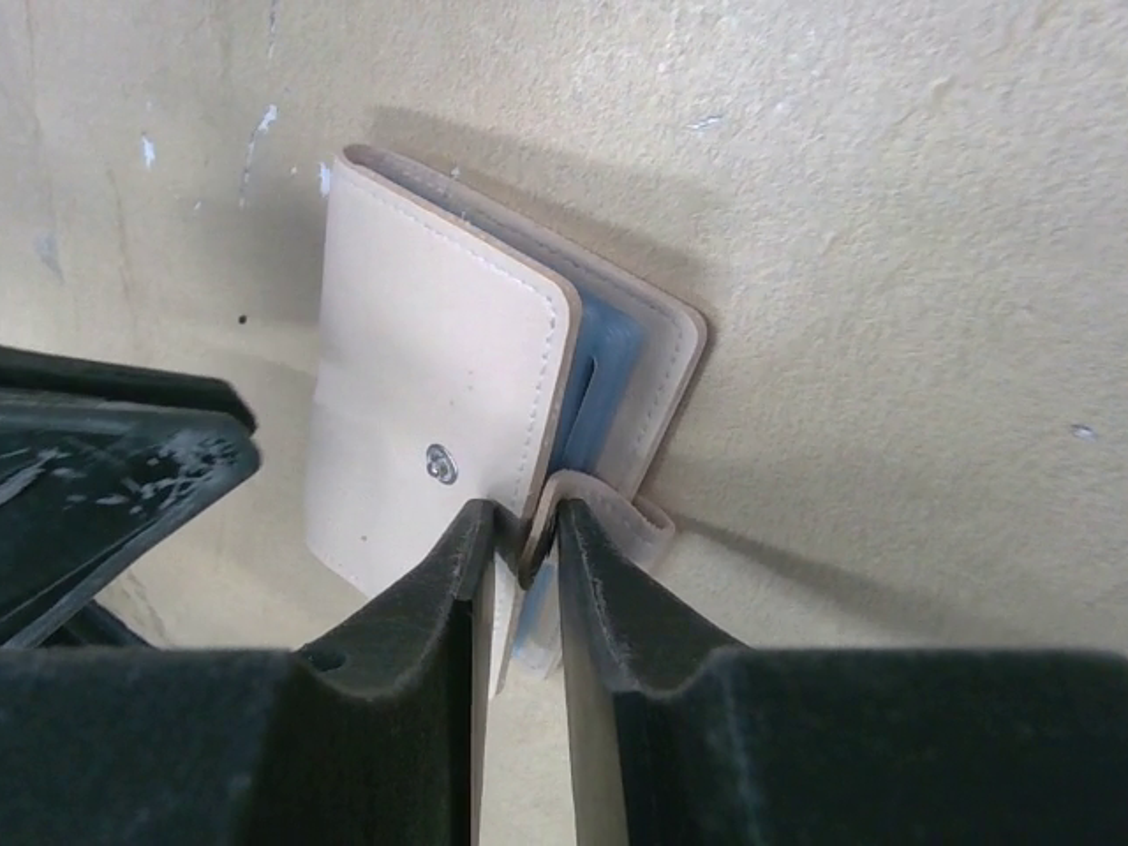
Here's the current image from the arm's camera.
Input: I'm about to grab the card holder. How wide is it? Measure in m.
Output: 0.075 m
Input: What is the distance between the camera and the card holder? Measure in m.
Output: 0.135 m
